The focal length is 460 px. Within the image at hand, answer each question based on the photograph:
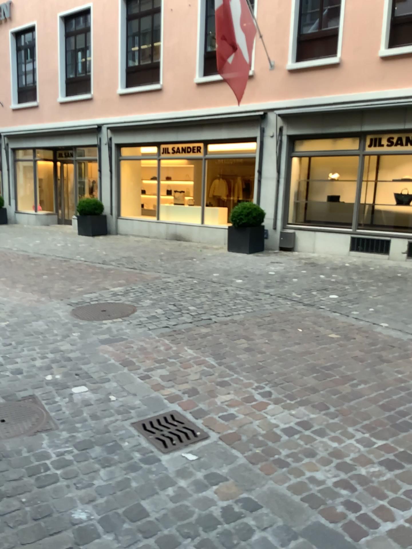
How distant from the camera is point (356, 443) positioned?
8.07 feet

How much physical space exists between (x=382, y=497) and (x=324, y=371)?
1.46 metres

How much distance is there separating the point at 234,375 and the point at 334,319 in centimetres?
192

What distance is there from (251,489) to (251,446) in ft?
1.19

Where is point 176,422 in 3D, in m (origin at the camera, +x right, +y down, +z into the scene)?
(-0.17, 0.91, 2.69)

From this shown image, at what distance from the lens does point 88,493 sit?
2.02 metres

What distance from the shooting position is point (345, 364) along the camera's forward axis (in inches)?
142

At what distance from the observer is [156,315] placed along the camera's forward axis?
16.4 ft

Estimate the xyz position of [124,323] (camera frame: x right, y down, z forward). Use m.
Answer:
(-0.83, 0.57, 4.67)

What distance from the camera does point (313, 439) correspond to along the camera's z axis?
2.50 m

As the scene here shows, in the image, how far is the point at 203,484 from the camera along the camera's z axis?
2.10 metres

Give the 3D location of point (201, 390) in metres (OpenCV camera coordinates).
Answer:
(-0.02, 0.84, 3.14)

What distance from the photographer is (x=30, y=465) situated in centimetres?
222

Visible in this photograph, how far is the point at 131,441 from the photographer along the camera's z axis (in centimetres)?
246

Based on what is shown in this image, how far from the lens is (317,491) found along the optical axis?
206 centimetres

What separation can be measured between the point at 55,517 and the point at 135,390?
129cm
